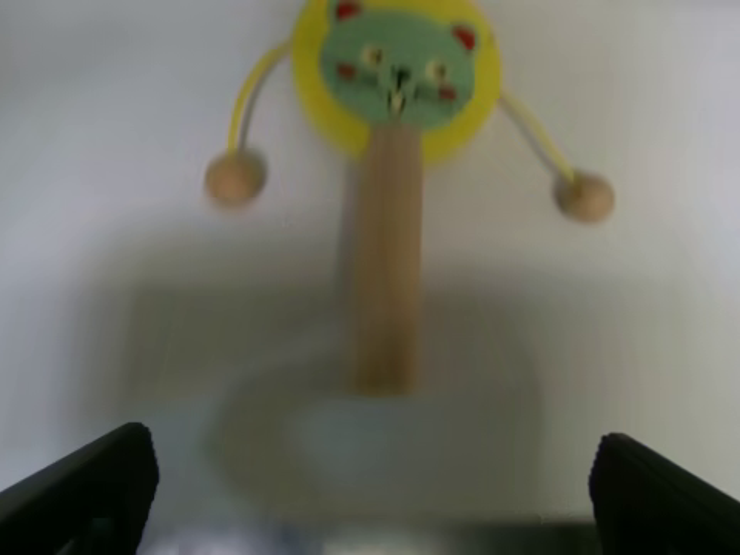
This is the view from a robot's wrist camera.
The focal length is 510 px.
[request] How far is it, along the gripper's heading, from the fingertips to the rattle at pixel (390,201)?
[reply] Around 42 mm forward.
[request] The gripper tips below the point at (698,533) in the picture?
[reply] No.
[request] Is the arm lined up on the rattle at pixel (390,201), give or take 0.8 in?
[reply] no
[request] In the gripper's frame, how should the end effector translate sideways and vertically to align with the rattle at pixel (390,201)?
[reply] You'd move 3 mm right and 34 mm up.
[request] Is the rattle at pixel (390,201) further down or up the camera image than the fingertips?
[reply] In the camera image, the rattle at pixel (390,201) appears further up.
